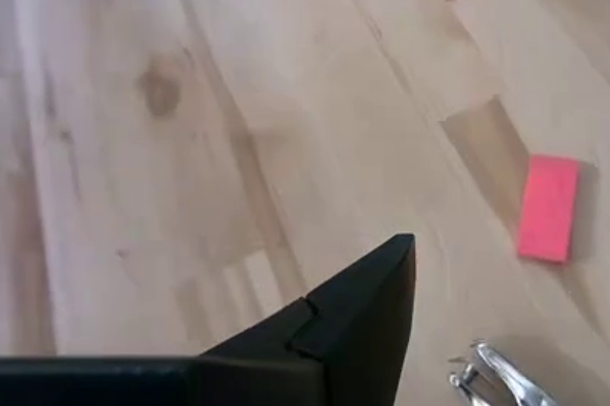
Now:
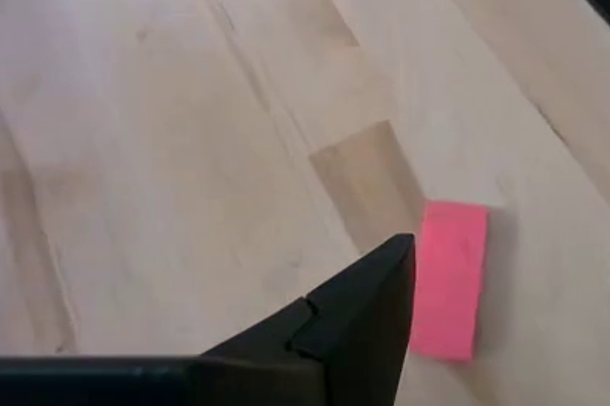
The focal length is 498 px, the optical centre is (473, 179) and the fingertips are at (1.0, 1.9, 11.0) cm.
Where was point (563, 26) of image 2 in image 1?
out of view
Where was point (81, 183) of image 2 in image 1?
[286, 142]
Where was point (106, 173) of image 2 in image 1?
[301, 136]
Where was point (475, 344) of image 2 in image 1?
[568, 252]
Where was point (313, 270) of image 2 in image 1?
[448, 202]
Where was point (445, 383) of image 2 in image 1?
[545, 278]
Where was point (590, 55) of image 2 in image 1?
out of view
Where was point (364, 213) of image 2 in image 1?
[481, 163]
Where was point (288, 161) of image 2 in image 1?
[424, 125]
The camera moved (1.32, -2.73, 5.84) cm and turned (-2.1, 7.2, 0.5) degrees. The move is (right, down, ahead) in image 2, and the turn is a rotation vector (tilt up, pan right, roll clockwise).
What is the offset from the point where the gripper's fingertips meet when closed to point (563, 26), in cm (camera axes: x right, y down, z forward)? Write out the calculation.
Match in image 1: out of view, so can't triangulate
Depth by eye ≈ 21.0 cm
Right of the camera = (x − centre x) × depth / focal length = (563 − 473) × 21.0 / 498 = 3.8 cm
Down from the camera = (y − centre y) × depth / focal length = (26 − 179) × 21.0 / 498 = -6.5 cm
Offset = (right, down, depth) − fingertips = (3.8, -6.5, 21.0) − (1.0, 1.9, 11.0) = (2.8, -8.4, 10.0) cm
If I closed now, would that point be between the fingertips? no
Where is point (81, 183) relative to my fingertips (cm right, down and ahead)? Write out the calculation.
Match in image 1: (286, 142)
Lens distortion: small
Corrected for the turn = (286, 142) rotated by (2.1, -7.2, -0.5) degrees = (209, 123)
Shift in x = 209 − 81 = 128 px
Pixels from centre = 209 − 473 = -264 px
Depth = (focal length × move right − pixels from centre × move ahead) / shift = (498 × 1.32 − (-264) × 5.84) / 128 = (657.36 − (-1541.76)) / 128 = 2199.12 / 128 = 17.2 cm
Right of the camera ≈ -13.8 cm
Down from the camera ≈ 0.1 cm
Offset = (right, down, depth) − fingertips = (-13.8, 0.1, 17.2) − (1.0, 1.9, 11.0) = (-14.8, -1.8, 6.2) cm
If I closed now, would that point be between the fingertips? no
